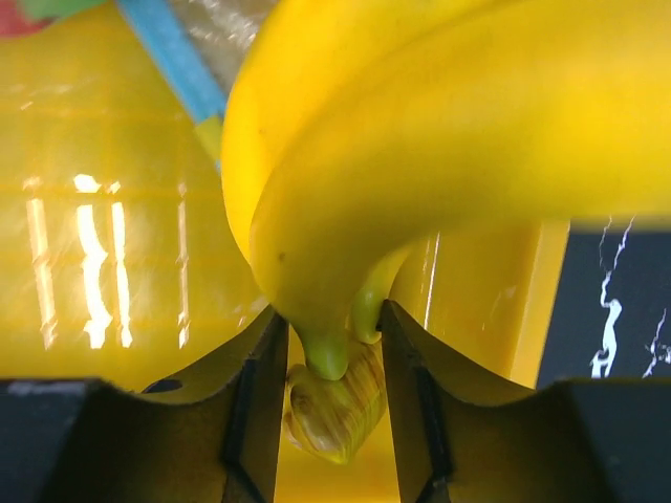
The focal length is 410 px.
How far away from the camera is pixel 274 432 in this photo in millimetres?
111

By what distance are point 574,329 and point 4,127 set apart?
0.259 meters

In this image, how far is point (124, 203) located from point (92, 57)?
5.1 centimetres

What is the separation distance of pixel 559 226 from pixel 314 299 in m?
0.076

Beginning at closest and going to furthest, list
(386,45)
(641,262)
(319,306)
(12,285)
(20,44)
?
1. (386,45)
2. (319,306)
3. (20,44)
4. (12,285)
5. (641,262)

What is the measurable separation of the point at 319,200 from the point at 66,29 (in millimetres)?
122

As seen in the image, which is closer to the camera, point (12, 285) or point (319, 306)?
point (319, 306)

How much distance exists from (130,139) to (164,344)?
8.3 cm

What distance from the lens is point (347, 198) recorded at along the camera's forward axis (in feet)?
0.246

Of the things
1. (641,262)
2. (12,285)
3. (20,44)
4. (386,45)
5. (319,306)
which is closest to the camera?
(386,45)

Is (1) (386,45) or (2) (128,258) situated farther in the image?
(2) (128,258)

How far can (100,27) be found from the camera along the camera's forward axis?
136 millimetres

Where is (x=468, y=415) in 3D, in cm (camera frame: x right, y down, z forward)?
(1.6, 2.0, 5.1)

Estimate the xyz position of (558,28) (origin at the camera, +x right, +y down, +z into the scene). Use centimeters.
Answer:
(2.8, -2.9, 5.3)

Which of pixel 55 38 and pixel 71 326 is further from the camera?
pixel 71 326

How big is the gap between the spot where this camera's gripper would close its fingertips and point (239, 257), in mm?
46

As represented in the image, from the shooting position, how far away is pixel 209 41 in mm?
139

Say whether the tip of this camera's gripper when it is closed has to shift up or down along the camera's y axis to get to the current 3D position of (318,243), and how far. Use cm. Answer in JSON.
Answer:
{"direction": "up", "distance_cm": 2.2}

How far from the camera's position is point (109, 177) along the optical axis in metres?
0.150

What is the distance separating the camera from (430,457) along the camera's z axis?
0.071 metres

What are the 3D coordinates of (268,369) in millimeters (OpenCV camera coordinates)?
(-18, 28, 103)

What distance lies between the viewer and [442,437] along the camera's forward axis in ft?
0.209

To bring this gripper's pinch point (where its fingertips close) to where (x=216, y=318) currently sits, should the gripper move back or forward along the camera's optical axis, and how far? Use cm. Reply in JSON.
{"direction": "forward", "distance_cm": 2.3}

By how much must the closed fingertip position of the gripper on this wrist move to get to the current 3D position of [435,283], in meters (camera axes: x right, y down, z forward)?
(0.044, -0.007, 0.033)

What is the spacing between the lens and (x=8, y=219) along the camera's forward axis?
0.148 m

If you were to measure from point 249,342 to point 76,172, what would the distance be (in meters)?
0.101

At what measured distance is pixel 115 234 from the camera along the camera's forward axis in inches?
6.14
